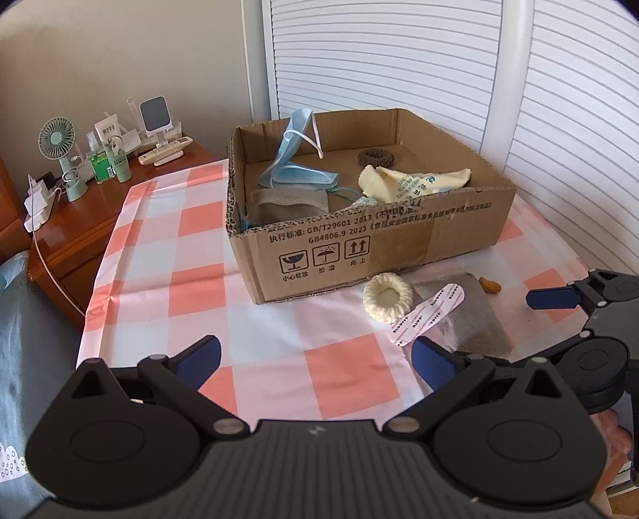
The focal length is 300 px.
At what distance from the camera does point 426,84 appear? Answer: 46.6 centimeters
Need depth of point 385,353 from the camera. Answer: 20.9 centimeters
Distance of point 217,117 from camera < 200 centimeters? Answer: yes
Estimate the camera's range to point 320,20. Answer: 55.7 centimeters
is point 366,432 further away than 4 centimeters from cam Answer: yes
